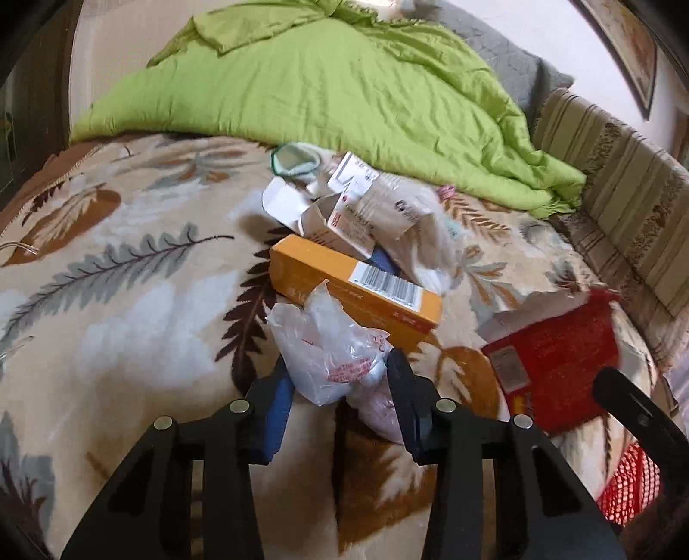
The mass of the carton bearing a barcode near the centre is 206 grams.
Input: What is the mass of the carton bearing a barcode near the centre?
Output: The mass of the carton is 206 grams.
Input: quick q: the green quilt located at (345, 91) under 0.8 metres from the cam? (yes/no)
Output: Yes.
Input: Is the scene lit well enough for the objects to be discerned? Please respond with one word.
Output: Yes
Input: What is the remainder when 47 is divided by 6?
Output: Five
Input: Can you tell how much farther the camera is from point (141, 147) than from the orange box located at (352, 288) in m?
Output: Looks like 0.155 metres.
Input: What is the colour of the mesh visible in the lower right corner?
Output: Red
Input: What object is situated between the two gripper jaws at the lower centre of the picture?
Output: A crumpled plastic bag
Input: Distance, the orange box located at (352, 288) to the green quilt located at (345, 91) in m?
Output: Just about 0.443 metres.
